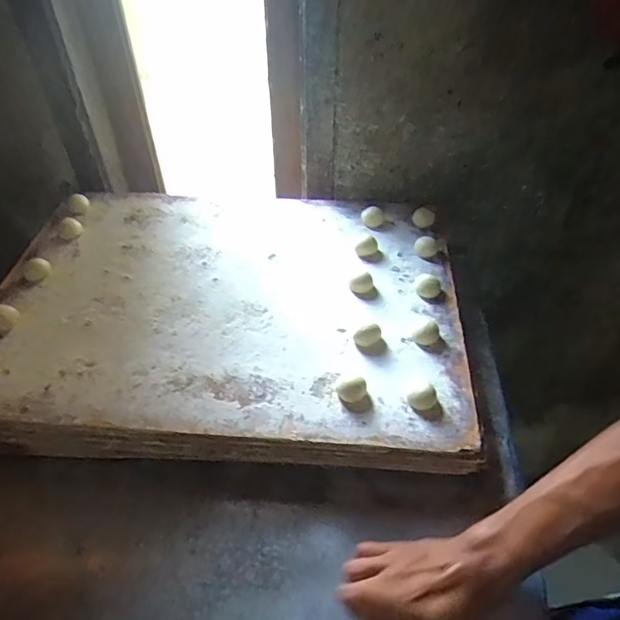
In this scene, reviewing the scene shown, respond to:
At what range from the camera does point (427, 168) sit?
79.7 centimetres

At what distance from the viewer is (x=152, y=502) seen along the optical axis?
0.504m

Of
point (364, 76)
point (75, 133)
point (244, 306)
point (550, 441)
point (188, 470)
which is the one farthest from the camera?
point (550, 441)

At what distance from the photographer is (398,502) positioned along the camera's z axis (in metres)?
0.512

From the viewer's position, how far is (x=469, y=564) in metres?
0.416

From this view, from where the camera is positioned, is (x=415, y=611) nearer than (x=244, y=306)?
Yes

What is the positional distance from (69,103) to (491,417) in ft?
2.566

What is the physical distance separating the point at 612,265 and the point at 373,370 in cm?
66.0

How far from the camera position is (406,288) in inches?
25.69

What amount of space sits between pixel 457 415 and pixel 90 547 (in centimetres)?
39.3

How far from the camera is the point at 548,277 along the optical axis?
3.197ft

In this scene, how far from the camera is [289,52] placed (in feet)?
2.467

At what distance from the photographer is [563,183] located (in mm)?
837

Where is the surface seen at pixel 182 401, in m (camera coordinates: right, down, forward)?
(-0.138, 0.099, 0.531)

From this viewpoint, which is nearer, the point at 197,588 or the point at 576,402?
the point at 197,588

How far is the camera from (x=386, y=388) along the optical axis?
53.9 centimetres

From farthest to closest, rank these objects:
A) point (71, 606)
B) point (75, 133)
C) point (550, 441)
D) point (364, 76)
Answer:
point (550, 441), point (75, 133), point (364, 76), point (71, 606)

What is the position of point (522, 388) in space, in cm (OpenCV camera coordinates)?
(50.3, 18.5, 116.2)

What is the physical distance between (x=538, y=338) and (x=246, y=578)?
836 mm

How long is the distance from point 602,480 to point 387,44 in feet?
1.987

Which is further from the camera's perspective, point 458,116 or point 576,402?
point 576,402

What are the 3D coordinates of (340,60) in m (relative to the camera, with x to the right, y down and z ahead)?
(0.044, -0.362, 0.706)

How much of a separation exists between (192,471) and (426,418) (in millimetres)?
256
